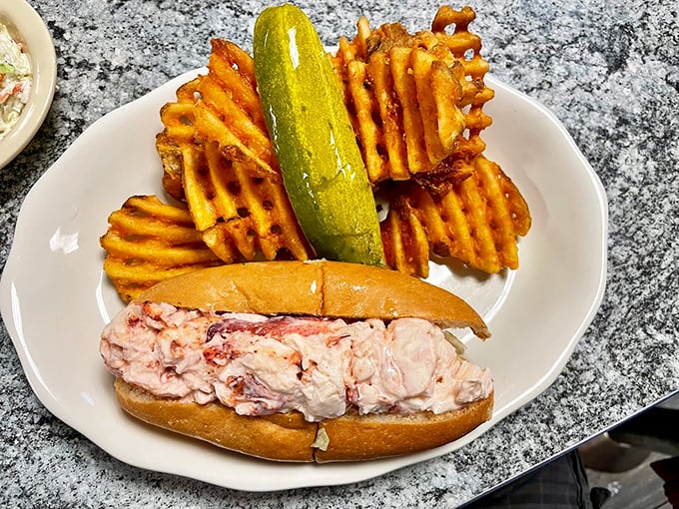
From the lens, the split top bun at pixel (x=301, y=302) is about 47cm away.
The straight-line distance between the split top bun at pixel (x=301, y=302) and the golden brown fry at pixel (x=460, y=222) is 9cm.
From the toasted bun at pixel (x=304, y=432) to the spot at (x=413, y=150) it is 13cm.
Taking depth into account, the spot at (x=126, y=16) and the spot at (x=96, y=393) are 21cm apart.
